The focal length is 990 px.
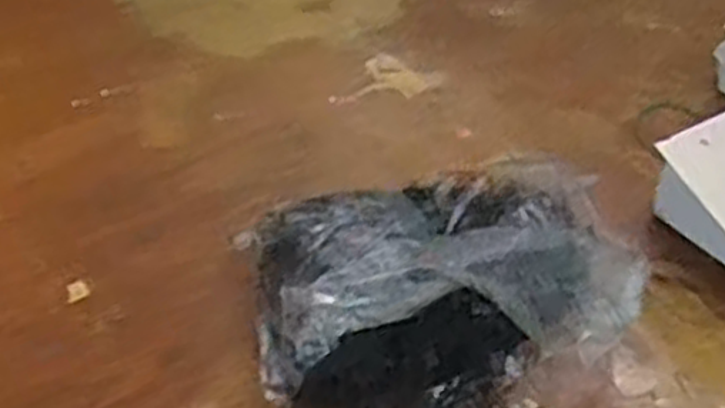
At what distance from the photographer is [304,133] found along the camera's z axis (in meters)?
0.576

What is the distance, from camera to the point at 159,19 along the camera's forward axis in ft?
2.144

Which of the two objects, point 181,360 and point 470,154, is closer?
point 181,360

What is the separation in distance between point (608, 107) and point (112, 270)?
1.023 ft

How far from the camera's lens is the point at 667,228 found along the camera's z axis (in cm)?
51.6

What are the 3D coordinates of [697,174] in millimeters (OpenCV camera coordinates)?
(159, -14, 462)

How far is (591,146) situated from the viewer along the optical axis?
571 millimetres

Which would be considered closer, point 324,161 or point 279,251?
point 279,251

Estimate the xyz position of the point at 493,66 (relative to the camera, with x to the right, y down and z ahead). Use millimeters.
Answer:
(83, -88, 628)

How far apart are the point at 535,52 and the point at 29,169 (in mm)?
319

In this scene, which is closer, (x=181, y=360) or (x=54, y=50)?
(x=181, y=360)

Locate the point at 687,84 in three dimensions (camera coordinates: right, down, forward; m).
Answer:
(0.203, -0.075, 0.610)

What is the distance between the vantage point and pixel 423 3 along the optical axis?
67.8 centimetres

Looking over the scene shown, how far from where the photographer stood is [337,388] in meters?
0.426

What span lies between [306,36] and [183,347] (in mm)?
261

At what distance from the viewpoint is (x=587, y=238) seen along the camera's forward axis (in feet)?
1.578

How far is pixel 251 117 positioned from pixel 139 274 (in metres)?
0.133

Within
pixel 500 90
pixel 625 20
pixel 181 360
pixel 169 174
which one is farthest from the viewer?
pixel 625 20

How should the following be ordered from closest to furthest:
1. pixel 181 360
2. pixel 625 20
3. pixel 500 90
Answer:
pixel 181 360 → pixel 500 90 → pixel 625 20

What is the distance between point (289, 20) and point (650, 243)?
11.23 inches

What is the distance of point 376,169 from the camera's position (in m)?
0.555

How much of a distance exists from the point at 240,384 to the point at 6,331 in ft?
0.380

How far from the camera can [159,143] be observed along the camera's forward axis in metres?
0.561
